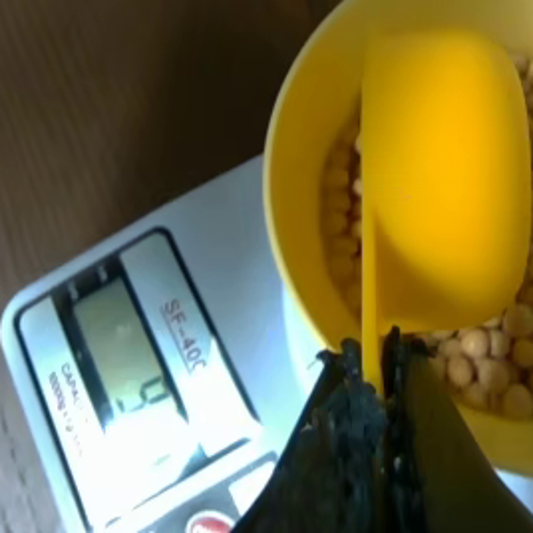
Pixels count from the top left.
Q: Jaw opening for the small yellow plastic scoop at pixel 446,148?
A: That'd be about 3.1 cm.
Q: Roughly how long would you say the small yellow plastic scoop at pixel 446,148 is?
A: I'd say 5.6 cm.
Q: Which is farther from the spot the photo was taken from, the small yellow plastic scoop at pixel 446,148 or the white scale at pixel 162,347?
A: The white scale is farther.
